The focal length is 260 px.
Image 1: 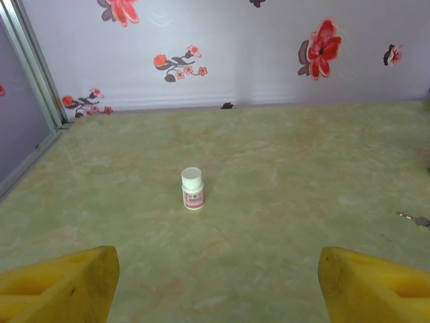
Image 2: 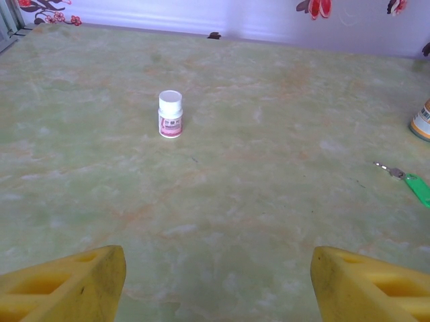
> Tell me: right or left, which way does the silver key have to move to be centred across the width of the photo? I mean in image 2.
left
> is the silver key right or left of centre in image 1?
right
